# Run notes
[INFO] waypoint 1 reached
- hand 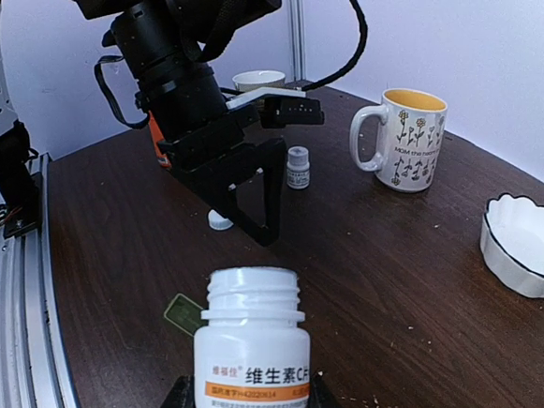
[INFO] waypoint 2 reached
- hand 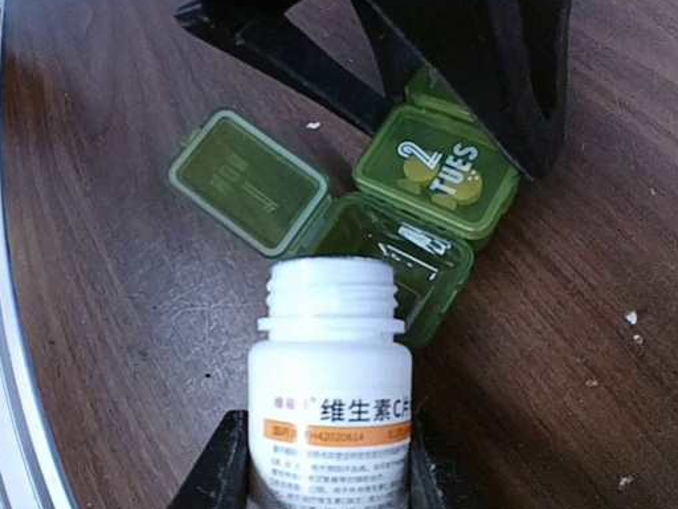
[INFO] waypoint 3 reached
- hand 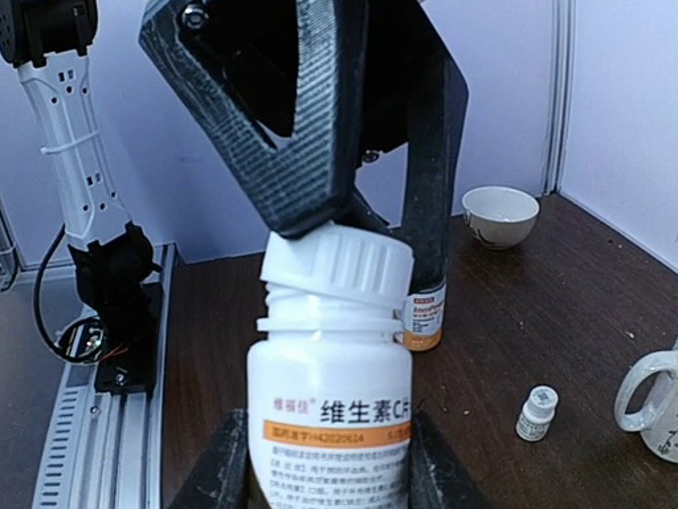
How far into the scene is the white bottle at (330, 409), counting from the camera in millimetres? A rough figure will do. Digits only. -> 67
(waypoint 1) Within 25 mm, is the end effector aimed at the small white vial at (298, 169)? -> No
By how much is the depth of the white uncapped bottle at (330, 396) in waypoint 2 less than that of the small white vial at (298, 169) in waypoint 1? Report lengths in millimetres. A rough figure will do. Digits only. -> 323
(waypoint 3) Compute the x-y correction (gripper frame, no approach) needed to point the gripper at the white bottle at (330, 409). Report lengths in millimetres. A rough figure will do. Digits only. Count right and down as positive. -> [-1, -28]
